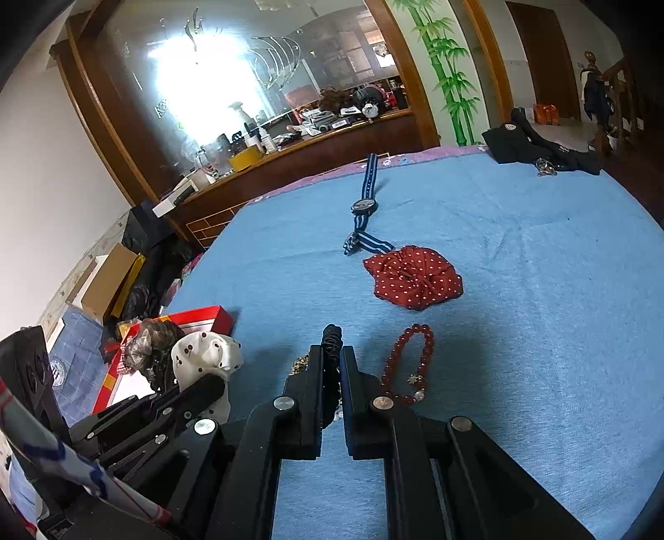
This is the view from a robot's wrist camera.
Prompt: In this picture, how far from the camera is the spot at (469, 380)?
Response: roughly 16 centimetres

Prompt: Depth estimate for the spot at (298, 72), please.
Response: roughly 63 centimetres

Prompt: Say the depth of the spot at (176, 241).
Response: roughly 117 centimetres

